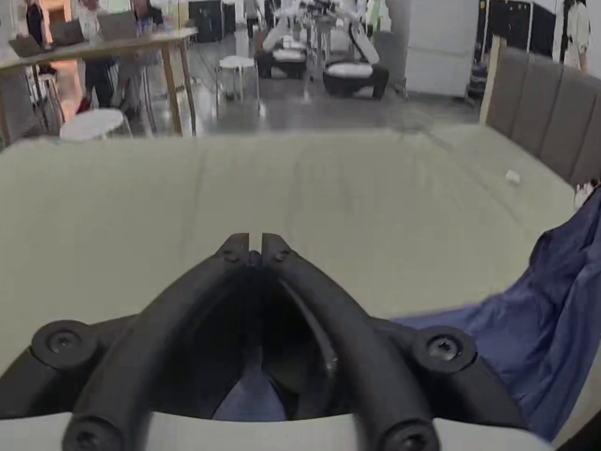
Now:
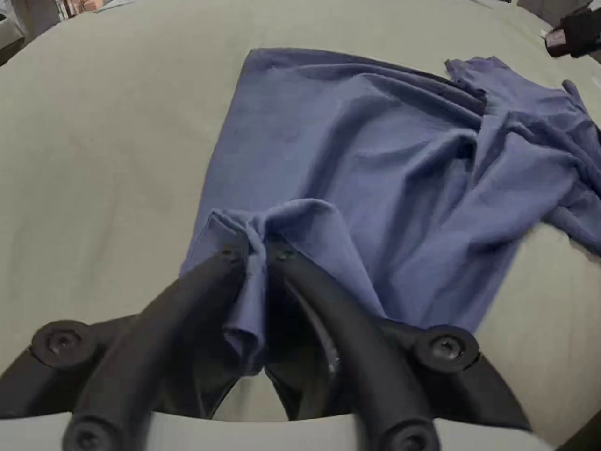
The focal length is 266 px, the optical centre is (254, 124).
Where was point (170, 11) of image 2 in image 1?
[120, 176]
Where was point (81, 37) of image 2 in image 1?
[35, 186]
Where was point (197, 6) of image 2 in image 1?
[146, 175]
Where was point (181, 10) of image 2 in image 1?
[130, 179]
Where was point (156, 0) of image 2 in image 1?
[111, 144]
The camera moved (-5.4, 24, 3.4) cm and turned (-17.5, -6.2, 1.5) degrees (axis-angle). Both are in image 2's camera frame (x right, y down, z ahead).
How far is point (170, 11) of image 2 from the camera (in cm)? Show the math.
Match in image 1: (120, 176)
Lens distortion: too large to triangulate
Depth by eye ≈ 63.6 cm
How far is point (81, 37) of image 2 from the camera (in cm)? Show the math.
Match in image 1: (35, 186)
Lens distortion: too large to triangulate
Depth by eye ≈ 60.5 cm
